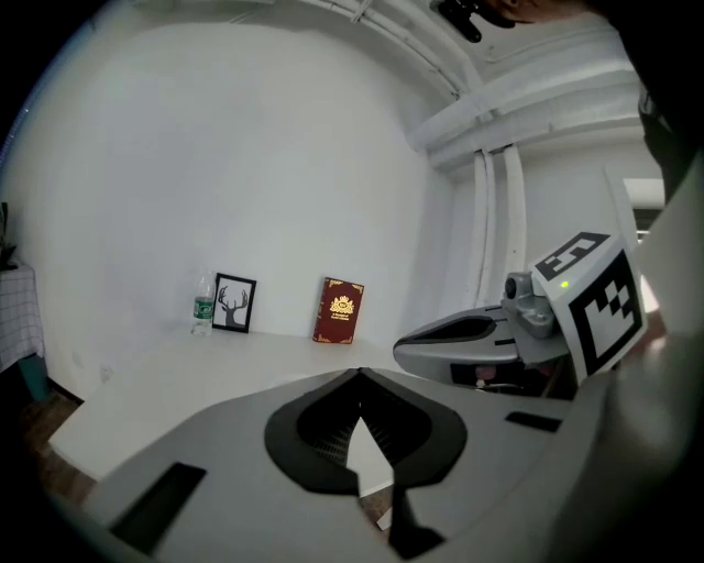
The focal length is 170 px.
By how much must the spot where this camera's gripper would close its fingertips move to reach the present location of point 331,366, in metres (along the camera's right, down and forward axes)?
(-0.069, 0.206, 0.370)

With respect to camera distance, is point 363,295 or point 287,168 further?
point 363,295

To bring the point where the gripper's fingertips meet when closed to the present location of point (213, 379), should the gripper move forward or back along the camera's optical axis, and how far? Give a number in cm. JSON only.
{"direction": "forward", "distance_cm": 15.4}

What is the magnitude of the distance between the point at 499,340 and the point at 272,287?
0.658 meters

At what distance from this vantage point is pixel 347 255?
72.8cm

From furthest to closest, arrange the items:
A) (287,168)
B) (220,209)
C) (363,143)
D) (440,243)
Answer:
(440,243) > (363,143) > (287,168) > (220,209)

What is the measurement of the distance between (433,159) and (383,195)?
1.764 ft

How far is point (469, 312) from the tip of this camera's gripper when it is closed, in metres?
0.119

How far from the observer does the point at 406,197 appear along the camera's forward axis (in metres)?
0.846

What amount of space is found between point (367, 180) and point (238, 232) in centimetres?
62.1

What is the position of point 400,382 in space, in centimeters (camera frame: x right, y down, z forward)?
(2.8, 5.6, 8.4)

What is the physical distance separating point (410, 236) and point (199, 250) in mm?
981

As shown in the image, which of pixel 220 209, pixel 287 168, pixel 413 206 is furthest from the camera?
pixel 413 206

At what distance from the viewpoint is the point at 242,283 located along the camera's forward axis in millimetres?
548

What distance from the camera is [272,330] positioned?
24.21 inches

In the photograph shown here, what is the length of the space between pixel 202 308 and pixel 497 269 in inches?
44.53

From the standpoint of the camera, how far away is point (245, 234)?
21.31 inches

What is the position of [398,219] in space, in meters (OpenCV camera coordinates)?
(0.251, -0.340, 0.834)

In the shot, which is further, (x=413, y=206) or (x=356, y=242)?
(x=413, y=206)

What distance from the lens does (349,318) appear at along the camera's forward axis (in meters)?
0.705

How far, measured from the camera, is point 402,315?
0.903 m

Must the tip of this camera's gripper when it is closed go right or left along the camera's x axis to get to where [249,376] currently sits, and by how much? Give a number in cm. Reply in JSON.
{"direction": "left", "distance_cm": 24.9}

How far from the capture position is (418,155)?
0.864m

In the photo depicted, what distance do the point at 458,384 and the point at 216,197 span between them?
0.787 metres

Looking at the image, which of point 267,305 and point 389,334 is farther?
point 389,334

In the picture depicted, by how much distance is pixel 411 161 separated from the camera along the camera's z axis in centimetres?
84.4

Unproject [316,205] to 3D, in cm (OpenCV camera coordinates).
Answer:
(-14.6, -32.4, 64.3)
